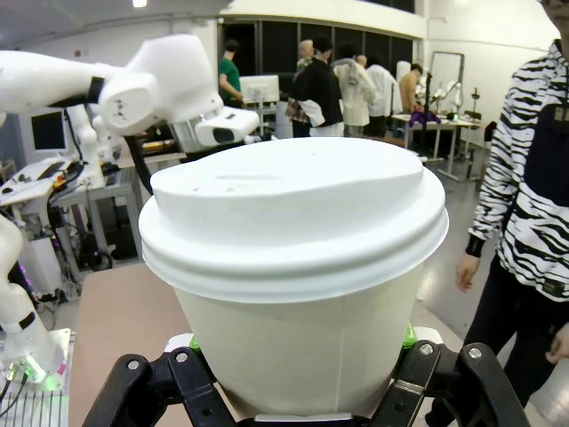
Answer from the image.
Please report the distance between the lens and the point at (84, 379). ~0.51 m
In the actual world, the point at (119, 343) is how far from the point at (44, 27)? ~5.95 m
For this image, determine the depth of the point at (119, 343). ~0.61 m
Which one is more in the foreground, the point at (439, 12) or the point at (468, 180)? the point at (468, 180)
How much farther from the camera is the point at (30, 202) than the point at (118, 336)? ~1.18 m
What's the camera depth reading for the point at (44, 27)? ~3.62 m
I want to know how far the point at (84, 379) is from the point at (439, 12). ~8.16 m
The point at (30, 202) is how far from the point at (118, 336)? ~1.92 m
